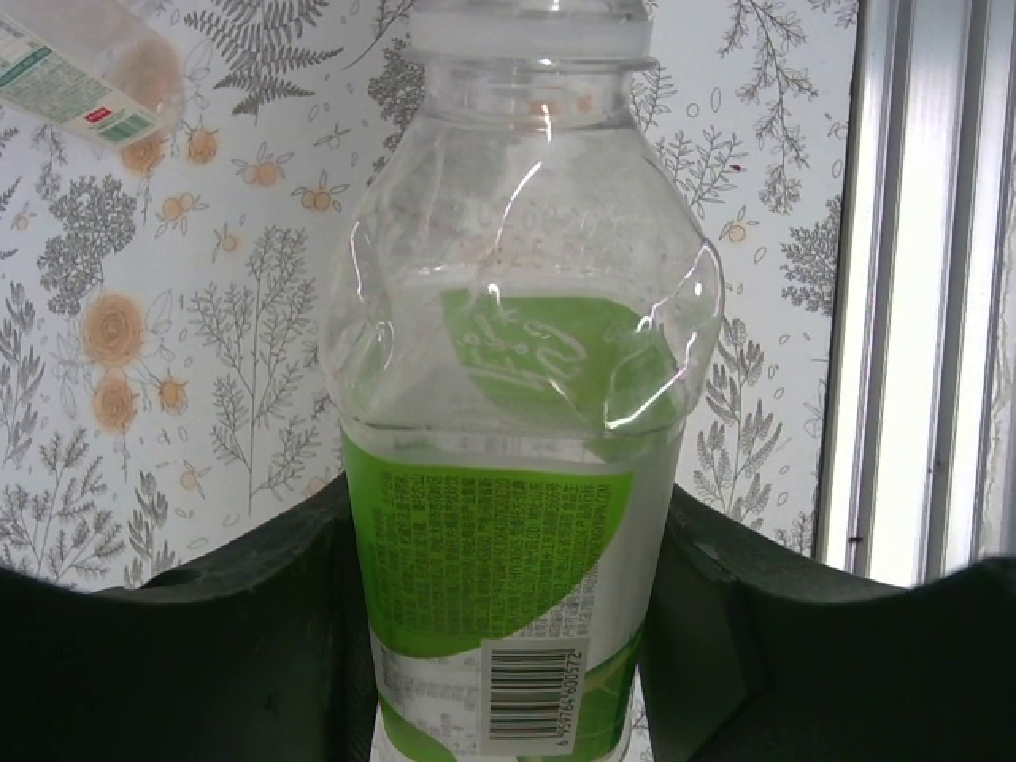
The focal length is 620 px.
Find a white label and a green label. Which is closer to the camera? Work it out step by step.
White label: pixel (40, 80), depth ≈ 27.9 cm
Green label: pixel (470, 551), depth ≈ 8.6 cm
Comparison: 8.6 < 27.9
Closer: green label
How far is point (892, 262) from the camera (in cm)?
27.6
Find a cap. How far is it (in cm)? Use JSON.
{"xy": [534, 30], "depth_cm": 6.9}
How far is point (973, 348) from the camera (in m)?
0.269
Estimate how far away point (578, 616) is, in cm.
9.2
